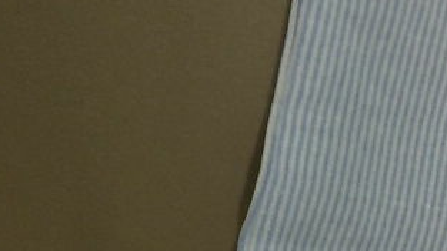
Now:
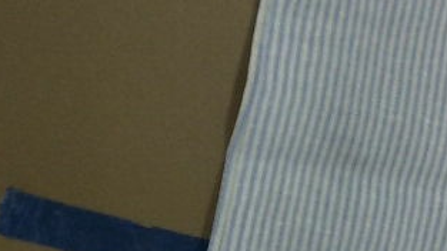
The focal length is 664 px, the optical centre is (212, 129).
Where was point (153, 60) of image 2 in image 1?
[173, 150]
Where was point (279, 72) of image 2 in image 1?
[290, 160]
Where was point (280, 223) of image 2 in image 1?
out of view
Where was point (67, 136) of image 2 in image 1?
[91, 221]
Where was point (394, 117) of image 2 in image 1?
[397, 203]
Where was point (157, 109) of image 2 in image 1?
[176, 195]
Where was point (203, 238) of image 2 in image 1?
out of view
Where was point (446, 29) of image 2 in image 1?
out of view
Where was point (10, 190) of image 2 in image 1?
out of view
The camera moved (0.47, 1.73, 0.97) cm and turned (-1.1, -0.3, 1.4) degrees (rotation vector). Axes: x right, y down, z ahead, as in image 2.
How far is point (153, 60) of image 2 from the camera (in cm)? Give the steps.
Match in image 1: (173, 150)
Lens distortion: small
Corrected for the turn = (173, 150) rotated by (1.1, 0.3, -1.4) degrees = (177, 138)
Parallax in y = 138 - 60 = 78 px
Pixels from centre = 138 - 129 = 9 px
Depth = (focal length * move down - pixels from centre * move ahead) / parallax = (664 * 1.73 - 9 * 0.97) / 78 = (1148.72 - 8.73) / 78 = 1139.99 / 78 = 14.6 cm
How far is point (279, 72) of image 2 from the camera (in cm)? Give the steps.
Match in image 1: (290, 160)
Lens distortion: small
Corrected for the turn = (290, 160) rotated by (1.1, 0.3, -1.4) degrees = (294, 145)
Parallax in y = 145 - 72 = 73 px
Pixels from centre = 145 - 129 = 16 px
Depth = (focal length * move down - pixels from centre * move ahead) / parallax = (664 * 1.73 - 16 * 0.97) / 73 = (1148.72 - 15.52) / 73 = 1133.2 / 73 = 15.5 cm
